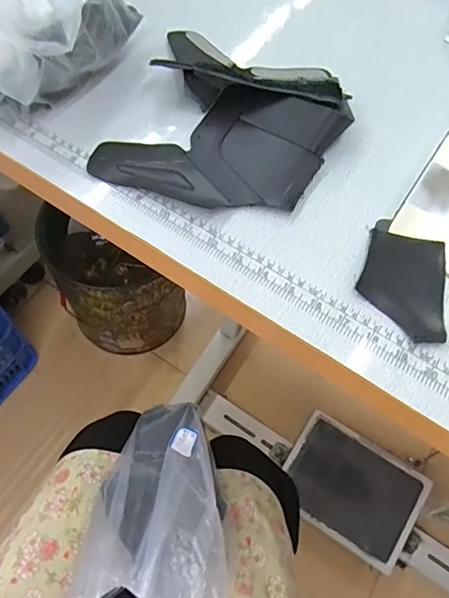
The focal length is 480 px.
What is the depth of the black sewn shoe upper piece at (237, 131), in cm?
46.1
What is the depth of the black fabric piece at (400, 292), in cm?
39.5
